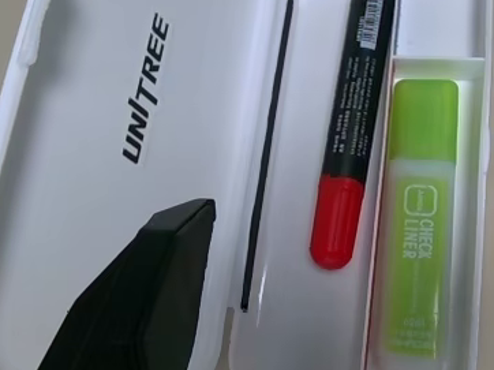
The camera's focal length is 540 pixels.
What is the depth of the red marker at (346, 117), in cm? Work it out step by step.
Real span ≈ 1.7 cm
Edges: (331, 115), (374, 123)
Apparent span = sqrt((374 - 331)^2 + (123 - 115)^2) = 44 px
Distance = focal length * real span / apparent span = 540 * 1.7 / 44 = 20.9 cm
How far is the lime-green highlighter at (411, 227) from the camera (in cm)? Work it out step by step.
Real span ≈ 2.5 cm
Edges: (381, 226), (451, 229)
Apparent span = sqrt((451 - 381)^2 + (229 - 226)^2) = 70 px
Distance = focal length * real span / apparent span = 540 * 2.5 / 70 = 19.3 cm
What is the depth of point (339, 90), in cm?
21.4
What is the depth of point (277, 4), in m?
0.23
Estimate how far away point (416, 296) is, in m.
0.19
